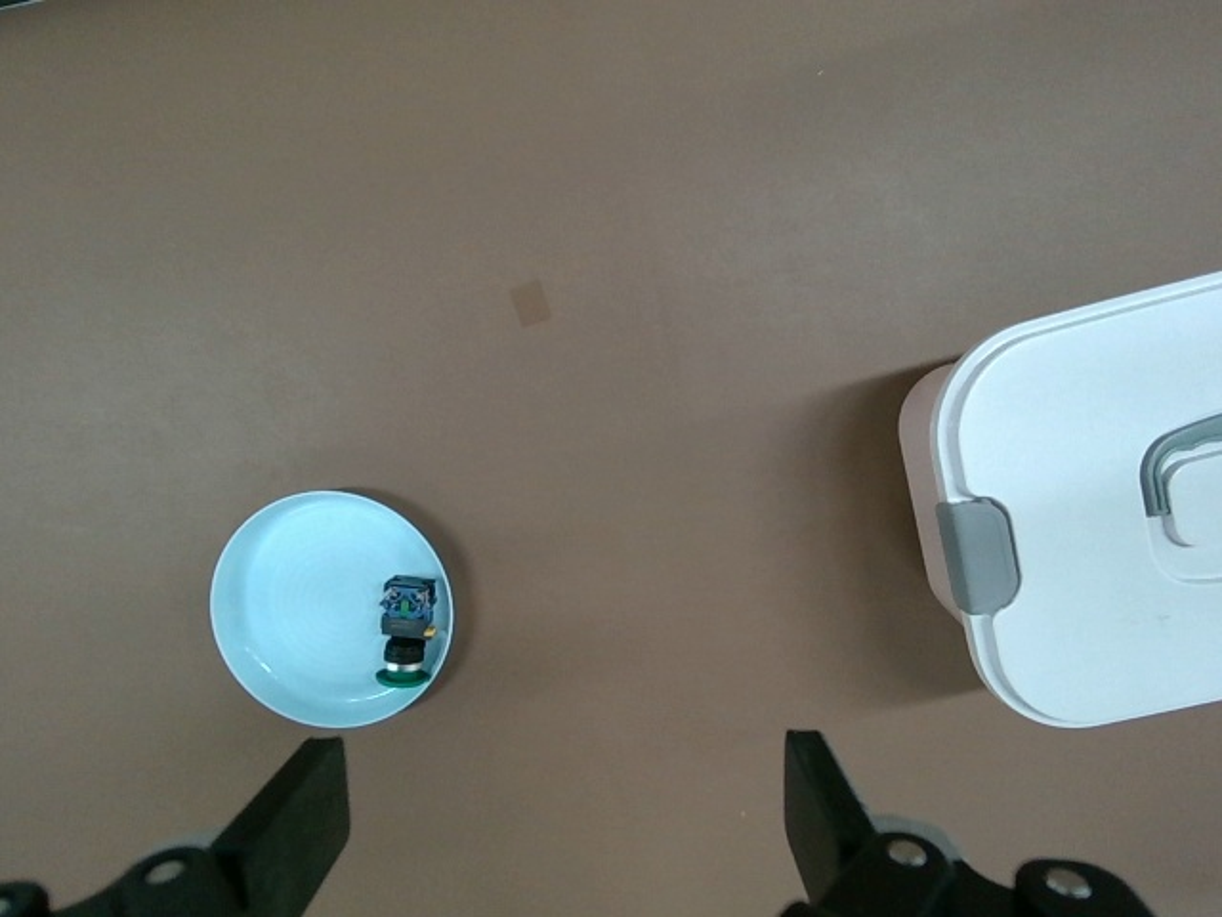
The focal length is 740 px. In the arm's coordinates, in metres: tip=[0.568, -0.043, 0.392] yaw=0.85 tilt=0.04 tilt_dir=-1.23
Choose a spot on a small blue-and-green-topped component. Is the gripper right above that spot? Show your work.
Small blue-and-green-topped component: at (405, 623)
Going straight down, the gripper lands at: (614, 483)
Offset right in the picture ≈ -0.154 m
Offset up in the picture ≈ -0.098 m
Picture right, in the arm's axes = (cos(yaw), sin(yaw)) = (cos(0.85), sin(0.85)) = (0.660, 0.751)
Picture up, in the arm's axes = (-sin(yaw), cos(yaw)) = (-0.751, 0.660)
Move = offset right × picture right + offset up × picture up = -0.154 × (0.660, 0.751) + (-0.098) × (-0.751, 0.660) = (-0.028, -0.180) m
Target = tip + move = (0.568, -0.043) + (-0.028, -0.180) = (0.540, -0.223) m
Distance to move = √((-0.028)² + (-0.180)²) = 0.182 m
Lined up (within 0.02 m)? 0.182 ≥ 0.02, so no
